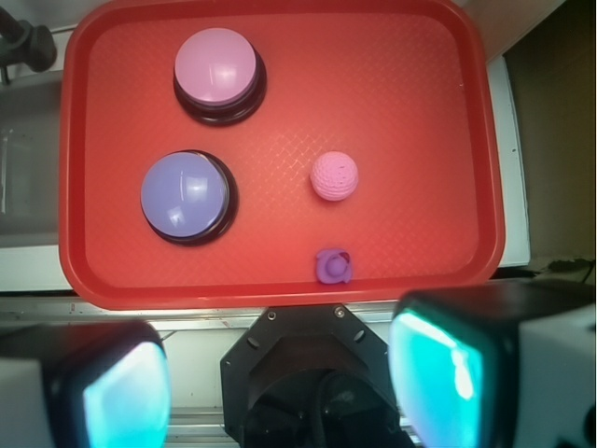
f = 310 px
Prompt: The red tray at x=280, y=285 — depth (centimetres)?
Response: About 28.3 cm from the camera.

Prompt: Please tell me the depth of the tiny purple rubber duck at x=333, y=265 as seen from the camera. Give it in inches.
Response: I'd say 10.7 in.

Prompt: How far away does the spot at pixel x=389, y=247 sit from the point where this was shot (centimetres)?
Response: Roughly 28.7 cm.

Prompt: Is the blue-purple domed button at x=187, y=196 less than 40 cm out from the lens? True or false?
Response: True

